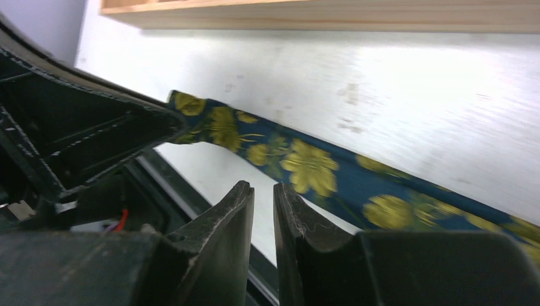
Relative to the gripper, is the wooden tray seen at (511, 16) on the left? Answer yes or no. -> No
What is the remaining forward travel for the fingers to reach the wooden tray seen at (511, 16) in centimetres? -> 4.2
